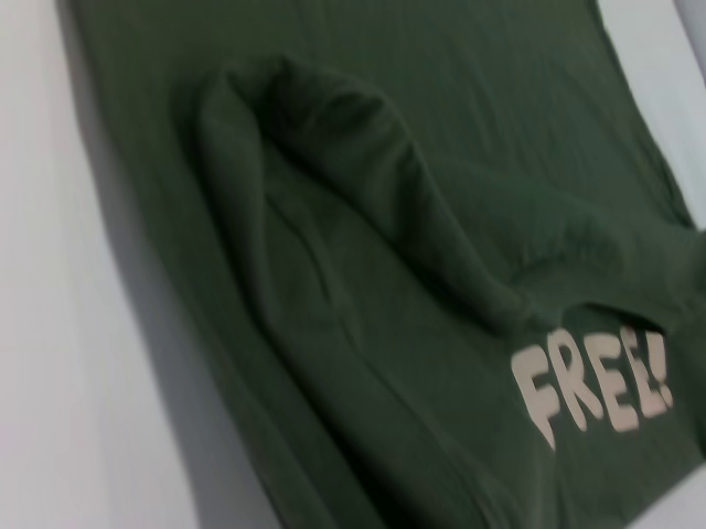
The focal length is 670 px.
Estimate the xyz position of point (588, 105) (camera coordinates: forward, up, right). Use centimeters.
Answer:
(49.9, 12.1, 17.9)

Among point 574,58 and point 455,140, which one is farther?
point 574,58

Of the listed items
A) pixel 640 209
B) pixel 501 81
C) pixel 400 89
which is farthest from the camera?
pixel 640 209

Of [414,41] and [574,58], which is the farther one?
[574,58]

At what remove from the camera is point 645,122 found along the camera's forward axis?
1.914ft

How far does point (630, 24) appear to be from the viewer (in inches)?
26.15

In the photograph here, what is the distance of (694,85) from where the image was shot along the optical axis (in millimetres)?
783

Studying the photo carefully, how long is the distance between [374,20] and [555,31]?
221 millimetres

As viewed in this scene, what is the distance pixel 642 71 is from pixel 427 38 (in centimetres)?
37.0

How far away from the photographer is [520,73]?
432mm

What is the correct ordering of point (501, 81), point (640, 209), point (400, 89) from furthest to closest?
1. point (640, 209)
2. point (501, 81)
3. point (400, 89)

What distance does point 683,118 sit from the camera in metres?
0.70

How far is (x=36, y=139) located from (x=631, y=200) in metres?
0.41

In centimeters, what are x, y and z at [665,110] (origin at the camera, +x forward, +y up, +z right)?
(65.6, 15.3, 31.0)

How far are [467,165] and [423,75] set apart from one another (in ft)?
0.17

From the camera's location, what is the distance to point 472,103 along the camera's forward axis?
1.247ft

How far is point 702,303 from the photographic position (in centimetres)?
50.6

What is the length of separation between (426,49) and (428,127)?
0.05 meters

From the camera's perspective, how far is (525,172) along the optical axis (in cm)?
39.7

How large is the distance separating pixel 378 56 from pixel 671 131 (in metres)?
0.43

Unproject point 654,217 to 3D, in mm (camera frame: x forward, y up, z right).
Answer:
(506, 38, 231)

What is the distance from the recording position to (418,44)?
0.36 metres
